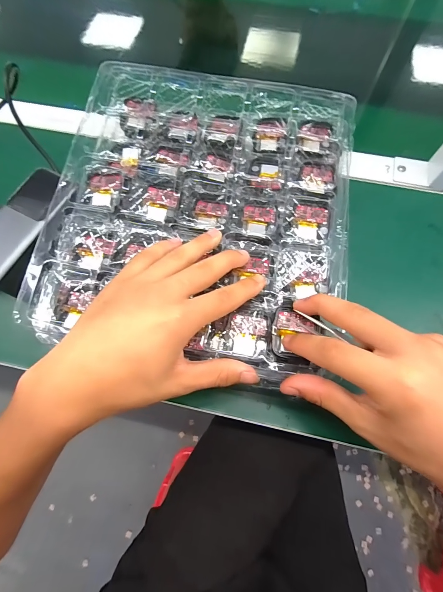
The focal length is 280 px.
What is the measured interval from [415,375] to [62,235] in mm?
289

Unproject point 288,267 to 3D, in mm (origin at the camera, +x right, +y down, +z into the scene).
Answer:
(59, -24, 246)

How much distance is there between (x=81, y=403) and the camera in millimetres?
172

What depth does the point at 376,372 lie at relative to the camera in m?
0.156

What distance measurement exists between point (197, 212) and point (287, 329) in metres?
0.142

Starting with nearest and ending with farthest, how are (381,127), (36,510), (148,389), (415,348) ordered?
(415,348), (148,389), (381,127), (36,510)

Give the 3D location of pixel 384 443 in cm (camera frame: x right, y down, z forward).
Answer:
(10.3, 9.3, 17.1)

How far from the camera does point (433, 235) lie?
1.070 feet

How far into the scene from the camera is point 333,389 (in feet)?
0.626

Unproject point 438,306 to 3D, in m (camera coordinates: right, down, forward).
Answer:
(0.229, 0.012, 0.292)

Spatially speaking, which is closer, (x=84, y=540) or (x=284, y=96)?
(x=284, y=96)

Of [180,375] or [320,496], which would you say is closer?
[180,375]

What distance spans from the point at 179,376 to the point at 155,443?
0.832m

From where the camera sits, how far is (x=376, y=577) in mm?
774

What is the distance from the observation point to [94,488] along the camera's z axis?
2.758 ft

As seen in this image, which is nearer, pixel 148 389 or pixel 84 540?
pixel 148 389

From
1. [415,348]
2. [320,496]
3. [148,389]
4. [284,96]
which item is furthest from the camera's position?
[320,496]

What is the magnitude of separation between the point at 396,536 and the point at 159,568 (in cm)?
85.8

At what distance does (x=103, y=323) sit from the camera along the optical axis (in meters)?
0.186

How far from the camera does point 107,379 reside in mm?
174

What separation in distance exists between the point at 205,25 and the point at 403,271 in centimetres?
98.7

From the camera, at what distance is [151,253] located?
0.231 metres

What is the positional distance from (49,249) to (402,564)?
119.7 cm
